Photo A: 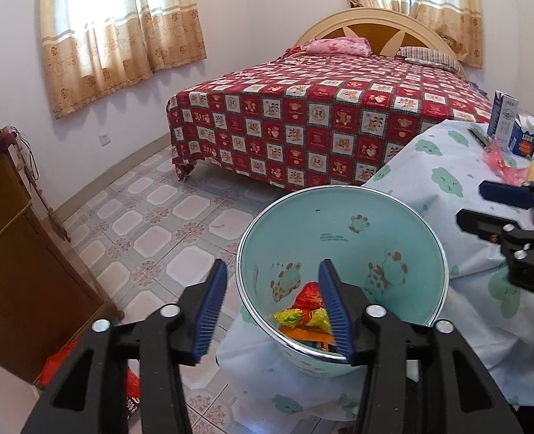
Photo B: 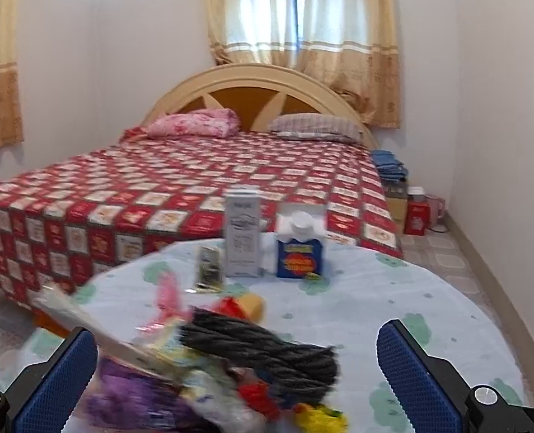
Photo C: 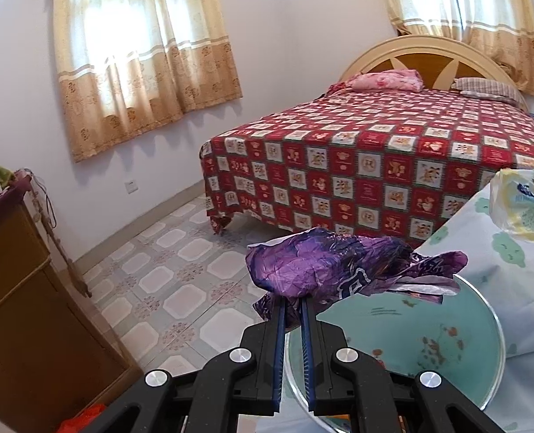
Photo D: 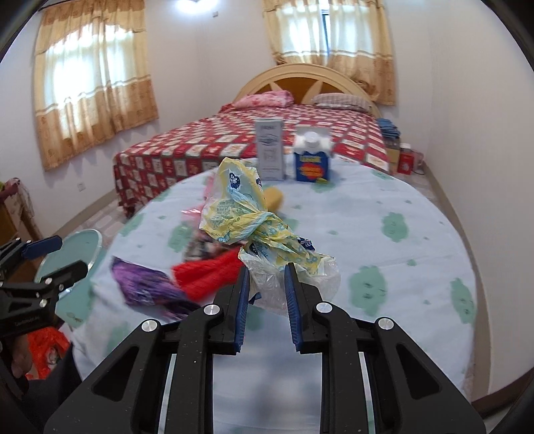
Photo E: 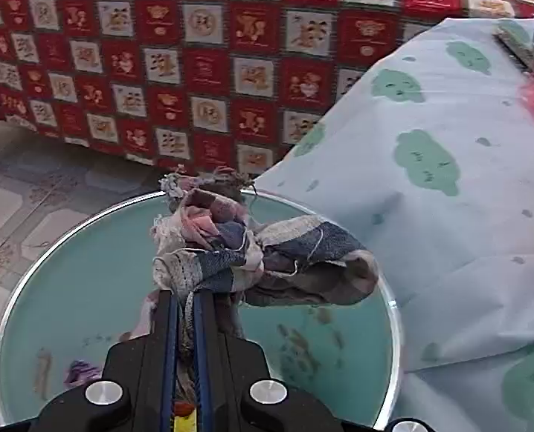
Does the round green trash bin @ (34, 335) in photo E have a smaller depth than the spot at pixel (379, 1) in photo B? Yes
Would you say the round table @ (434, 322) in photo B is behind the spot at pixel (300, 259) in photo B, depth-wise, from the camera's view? No
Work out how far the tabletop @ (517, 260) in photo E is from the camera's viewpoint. 23.7 cm
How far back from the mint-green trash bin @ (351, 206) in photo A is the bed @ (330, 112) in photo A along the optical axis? 42.6 cm
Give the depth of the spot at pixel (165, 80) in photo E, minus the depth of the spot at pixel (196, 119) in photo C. -126.9 cm
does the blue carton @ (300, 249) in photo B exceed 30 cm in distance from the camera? Yes
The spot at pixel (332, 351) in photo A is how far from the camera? 31.3 cm
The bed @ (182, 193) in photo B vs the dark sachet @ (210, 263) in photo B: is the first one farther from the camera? Yes
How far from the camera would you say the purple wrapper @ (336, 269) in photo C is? 12.3 cm
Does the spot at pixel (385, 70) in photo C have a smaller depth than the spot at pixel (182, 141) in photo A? No
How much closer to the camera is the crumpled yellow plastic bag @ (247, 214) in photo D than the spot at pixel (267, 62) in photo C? 241.7 cm
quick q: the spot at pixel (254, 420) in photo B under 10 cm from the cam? No
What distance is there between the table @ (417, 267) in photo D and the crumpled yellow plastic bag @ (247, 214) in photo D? 22.1 cm
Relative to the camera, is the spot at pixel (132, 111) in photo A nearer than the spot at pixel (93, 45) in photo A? No
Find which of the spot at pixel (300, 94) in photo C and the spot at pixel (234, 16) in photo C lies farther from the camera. The spot at pixel (300, 94) in photo C
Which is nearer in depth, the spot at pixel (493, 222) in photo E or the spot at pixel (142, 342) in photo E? The spot at pixel (142, 342) in photo E
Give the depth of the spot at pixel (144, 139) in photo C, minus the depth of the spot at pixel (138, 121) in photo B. -110.0 cm
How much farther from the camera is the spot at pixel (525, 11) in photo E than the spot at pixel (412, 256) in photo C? 44.9 cm
